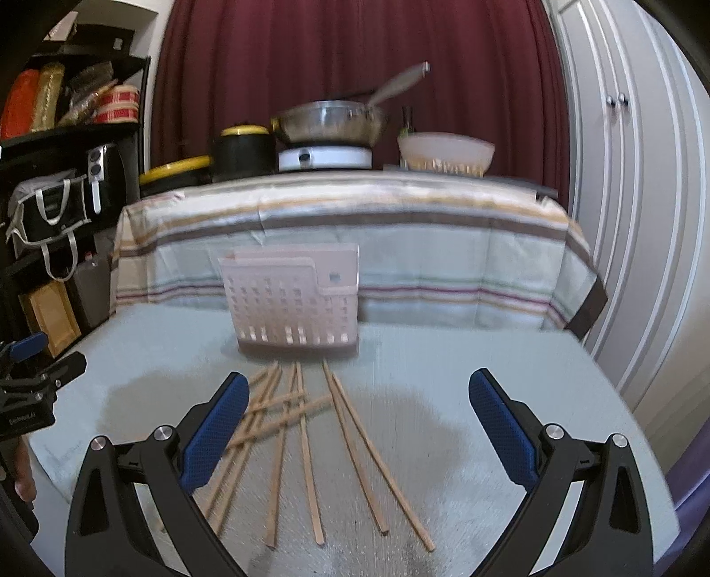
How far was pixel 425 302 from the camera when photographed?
0.524 m

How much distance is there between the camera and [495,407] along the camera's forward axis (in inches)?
3.35

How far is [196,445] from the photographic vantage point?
63 mm

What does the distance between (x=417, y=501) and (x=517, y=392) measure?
7.80 inches

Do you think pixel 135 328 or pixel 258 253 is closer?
pixel 258 253

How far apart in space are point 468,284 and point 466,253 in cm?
6.2

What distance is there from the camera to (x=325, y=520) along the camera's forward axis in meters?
0.169

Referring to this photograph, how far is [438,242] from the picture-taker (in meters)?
0.473

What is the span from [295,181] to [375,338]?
1.260 feet

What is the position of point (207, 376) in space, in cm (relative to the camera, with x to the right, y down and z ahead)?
(-20.8, 10.7, 32.5)

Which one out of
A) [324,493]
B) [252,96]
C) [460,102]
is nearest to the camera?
[324,493]

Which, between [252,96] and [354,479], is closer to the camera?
[354,479]

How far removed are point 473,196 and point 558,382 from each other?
34.5 cm

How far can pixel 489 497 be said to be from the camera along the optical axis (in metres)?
0.174

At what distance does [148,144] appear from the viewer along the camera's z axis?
79.4 centimetres

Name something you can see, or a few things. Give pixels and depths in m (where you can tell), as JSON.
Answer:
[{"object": "grey table", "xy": [448, 403], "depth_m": 0.290}, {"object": "pale pink perforated utensil basket", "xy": [293, 302], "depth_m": 0.336}, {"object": "hotplate", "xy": [334, 158], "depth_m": 0.566}, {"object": "bowl", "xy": [446, 151], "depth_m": 0.471}, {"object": "striped cloth", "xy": [351, 240]}]

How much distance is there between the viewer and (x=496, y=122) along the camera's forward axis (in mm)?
747

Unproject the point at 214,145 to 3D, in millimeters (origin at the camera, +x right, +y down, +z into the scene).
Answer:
(-409, -439, 608)
